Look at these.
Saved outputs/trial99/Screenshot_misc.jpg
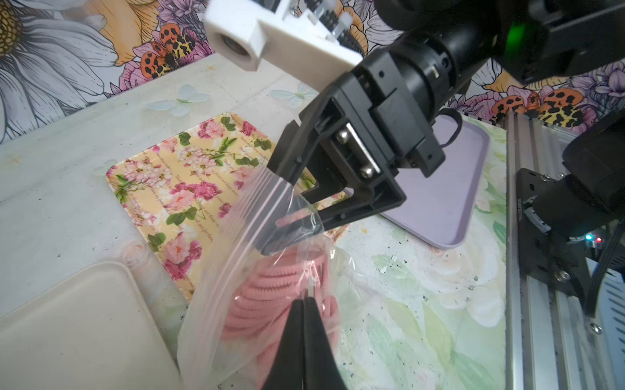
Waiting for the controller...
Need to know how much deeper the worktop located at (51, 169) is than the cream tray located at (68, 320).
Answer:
11.2 centimeters
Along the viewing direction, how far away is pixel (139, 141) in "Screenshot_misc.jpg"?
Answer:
36.4 centimeters
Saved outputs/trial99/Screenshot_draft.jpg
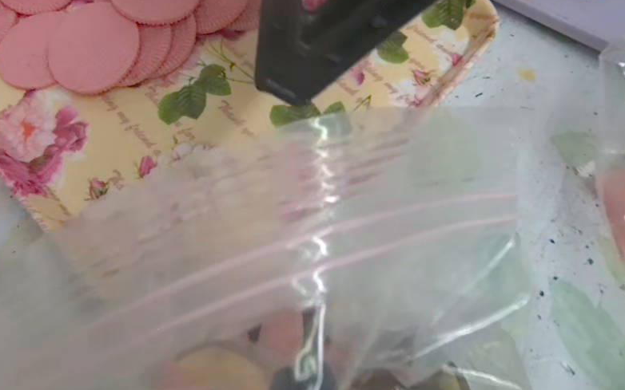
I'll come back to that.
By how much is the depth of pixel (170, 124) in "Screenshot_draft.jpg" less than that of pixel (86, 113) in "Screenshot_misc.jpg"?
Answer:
16.3 centimeters
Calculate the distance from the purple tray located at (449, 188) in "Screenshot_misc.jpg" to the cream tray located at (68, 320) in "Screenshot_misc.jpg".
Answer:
48.5 centimeters
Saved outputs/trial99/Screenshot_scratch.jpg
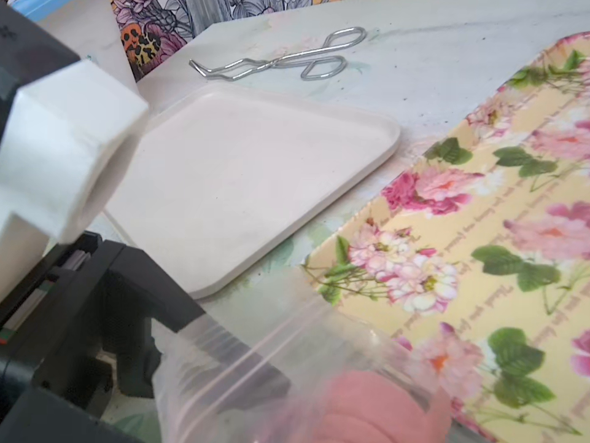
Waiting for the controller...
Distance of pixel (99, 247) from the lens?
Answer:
15.4 centimeters
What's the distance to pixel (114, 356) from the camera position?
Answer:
16.3 centimeters
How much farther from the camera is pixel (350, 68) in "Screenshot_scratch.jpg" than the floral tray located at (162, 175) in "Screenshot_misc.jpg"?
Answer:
17.1 centimeters
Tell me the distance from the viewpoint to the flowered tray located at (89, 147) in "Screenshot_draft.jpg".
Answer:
23.3 centimeters
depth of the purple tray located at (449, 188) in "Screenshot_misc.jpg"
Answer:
34.4 centimeters
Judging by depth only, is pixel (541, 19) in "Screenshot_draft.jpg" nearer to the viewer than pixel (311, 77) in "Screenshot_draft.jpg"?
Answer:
no
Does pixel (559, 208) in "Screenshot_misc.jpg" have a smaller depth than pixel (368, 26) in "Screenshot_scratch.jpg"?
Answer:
yes
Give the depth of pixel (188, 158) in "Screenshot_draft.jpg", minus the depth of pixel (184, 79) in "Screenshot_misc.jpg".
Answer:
-26.8 centimeters
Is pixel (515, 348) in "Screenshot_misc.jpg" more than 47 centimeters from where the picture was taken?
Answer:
no
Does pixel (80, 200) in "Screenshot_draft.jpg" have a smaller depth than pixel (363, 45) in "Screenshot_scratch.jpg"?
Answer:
yes
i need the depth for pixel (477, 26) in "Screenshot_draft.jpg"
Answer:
26.2 centimeters
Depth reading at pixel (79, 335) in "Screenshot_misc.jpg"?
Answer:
20.0 centimeters
